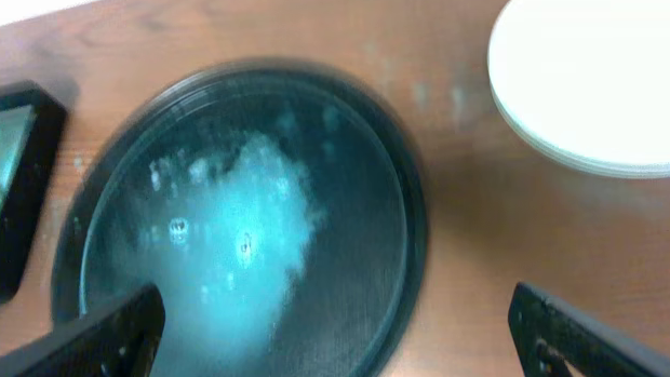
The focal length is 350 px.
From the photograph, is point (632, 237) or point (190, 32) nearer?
point (632, 237)

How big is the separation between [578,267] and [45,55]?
2.265 feet

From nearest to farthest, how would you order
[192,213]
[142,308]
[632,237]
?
[142,308] < [632,237] < [192,213]

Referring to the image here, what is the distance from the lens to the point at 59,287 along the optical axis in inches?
14.00

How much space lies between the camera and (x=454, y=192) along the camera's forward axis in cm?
29.1

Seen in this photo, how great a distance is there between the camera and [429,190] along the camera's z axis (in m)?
0.296

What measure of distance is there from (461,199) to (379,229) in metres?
0.071

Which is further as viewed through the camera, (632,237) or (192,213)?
(192,213)

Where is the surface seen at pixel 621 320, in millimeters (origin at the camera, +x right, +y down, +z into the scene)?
(191, 88, 235)

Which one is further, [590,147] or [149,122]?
[149,122]

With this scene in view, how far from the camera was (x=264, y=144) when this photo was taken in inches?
13.60

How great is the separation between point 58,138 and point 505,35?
512 mm

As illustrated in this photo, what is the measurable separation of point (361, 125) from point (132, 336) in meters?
0.270

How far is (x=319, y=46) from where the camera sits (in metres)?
0.376

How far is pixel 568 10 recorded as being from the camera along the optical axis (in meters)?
0.308

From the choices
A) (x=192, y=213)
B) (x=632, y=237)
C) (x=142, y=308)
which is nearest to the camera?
(x=142, y=308)

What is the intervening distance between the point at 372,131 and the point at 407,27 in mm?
125

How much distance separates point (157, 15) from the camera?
1.516 ft

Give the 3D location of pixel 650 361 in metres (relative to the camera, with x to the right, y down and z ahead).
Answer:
(0.056, 0.030, 0.062)

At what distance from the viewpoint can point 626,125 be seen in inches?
10.57

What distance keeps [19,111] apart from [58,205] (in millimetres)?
178

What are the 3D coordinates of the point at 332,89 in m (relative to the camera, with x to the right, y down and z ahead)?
(-0.003, -0.099, 0.349)

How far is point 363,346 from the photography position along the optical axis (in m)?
0.266
